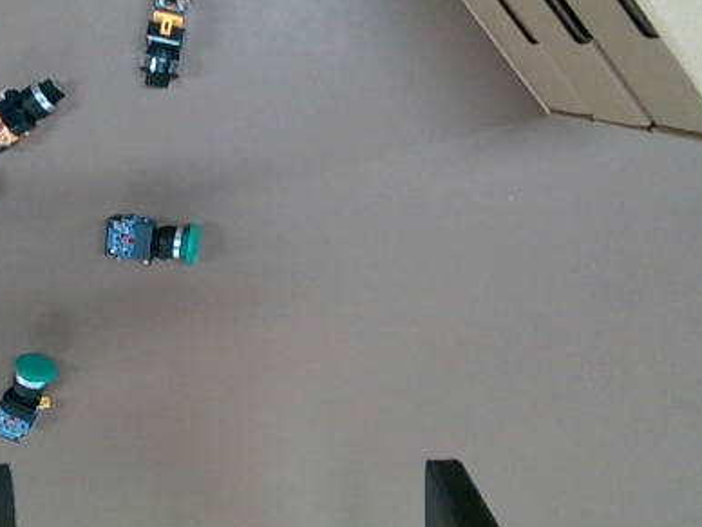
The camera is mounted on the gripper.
estimated depth of the point at (614, 143) (millimetres) = 663
distance from camera to the point at (556, 138) (millimetres) = 653
sensor-to-point at (272, 120) distance (millimetres) = 609
distance camera to the point at (286, 368) (millimetres) = 679
viewer distance to the point at (283, 276) (millimetres) = 652
